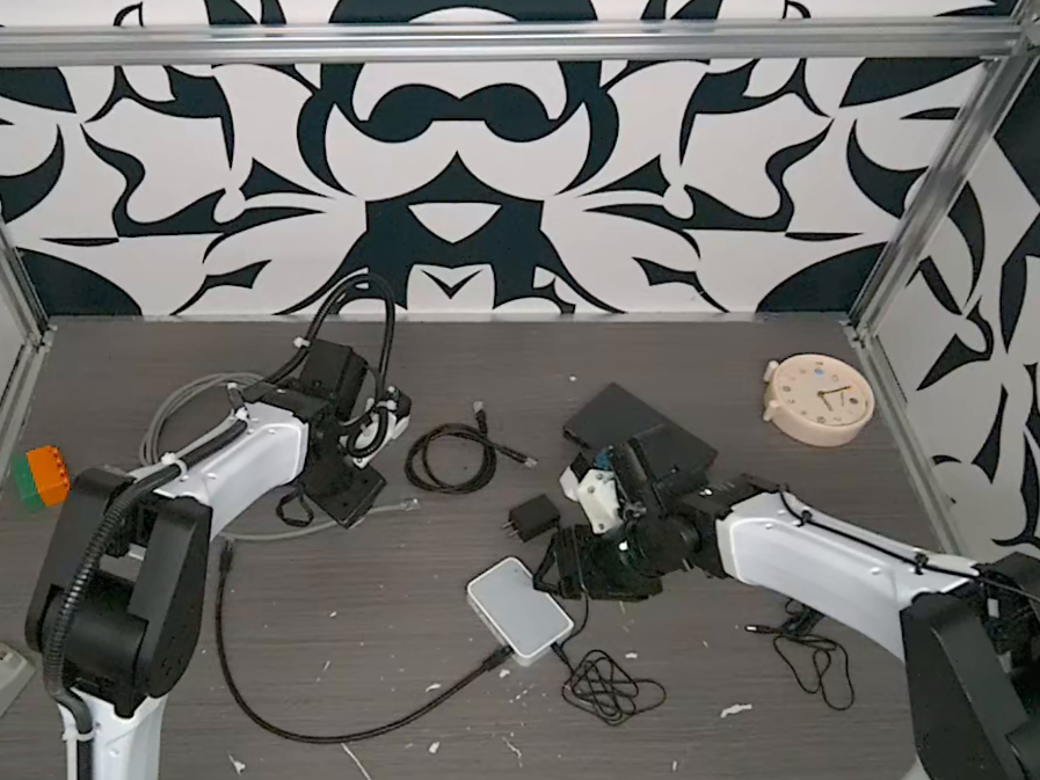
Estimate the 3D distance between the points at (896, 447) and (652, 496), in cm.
58.1
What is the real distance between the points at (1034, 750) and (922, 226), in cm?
86.1
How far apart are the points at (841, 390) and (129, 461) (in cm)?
90.3
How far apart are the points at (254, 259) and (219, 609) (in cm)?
49.5
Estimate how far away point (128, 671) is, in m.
0.539
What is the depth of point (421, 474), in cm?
107.4
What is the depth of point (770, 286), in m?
1.266
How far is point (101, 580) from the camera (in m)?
0.558
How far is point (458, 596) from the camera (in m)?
0.965
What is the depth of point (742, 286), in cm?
126.5
